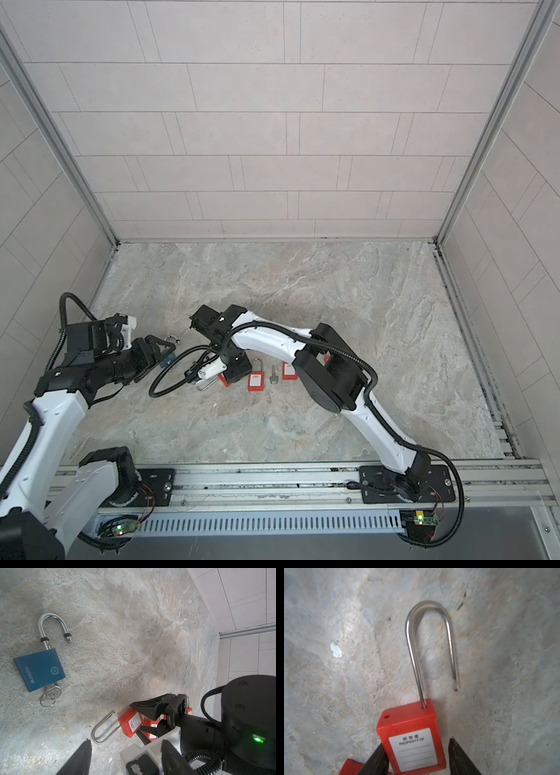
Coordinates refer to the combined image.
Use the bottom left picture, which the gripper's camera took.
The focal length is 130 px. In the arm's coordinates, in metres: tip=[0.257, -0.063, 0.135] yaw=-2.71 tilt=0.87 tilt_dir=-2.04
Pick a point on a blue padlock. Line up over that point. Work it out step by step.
Blue padlock: at (40, 669)
Where the gripper would land: (65, 713)
Error right in the picture ≈ -0.035 m
Error up in the picture ≈ 0.057 m
Picture right, in the arm's axes = (cos(yaw), sin(yaw)) = (cos(-2.71), sin(-2.71)) = (-0.908, -0.418)
Picture up, in the arm's axes = (-sin(yaw), cos(yaw)) = (0.418, -0.908)
Move = error right × picture right + error up × picture up = -0.035 × (-0.908, -0.418) + 0.057 × (0.418, -0.908) = (0.056, -0.037) m
New position = tip + move = (0.257, -0.063) + (0.056, -0.037) = (0.313, -0.100) m
Distance to move = √(0.056² + (-0.037)²) = 0.067 m
Lined up to begin with (within 0.02 m)? 0.067 ≥ 0.02, so no
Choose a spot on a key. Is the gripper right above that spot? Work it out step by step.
Key: at (51, 692)
Where the gripper would land: (65, 713)
Error right in the picture ≈ -0.020 m
Error up in the picture ≈ 0.031 m
Picture right, in the arm's axes = (cos(yaw), sin(yaw)) = (cos(-2.71), sin(-2.71)) = (-0.908, -0.418)
Picture up, in the arm's axes = (-sin(yaw), cos(yaw)) = (0.418, -0.908)
Move = error right × picture right + error up × picture up = -0.020 × (-0.908, -0.418) + 0.031 × (0.418, -0.908) = (0.031, -0.020) m
New position = tip + move = (0.257, -0.063) + (0.031, -0.020) = (0.288, -0.083) m
Distance to move = √(0.031² + (-0.020)²) = 0.037 m
Lined up (within 0.02 m)? 0.037 ≥ 0.02, so no
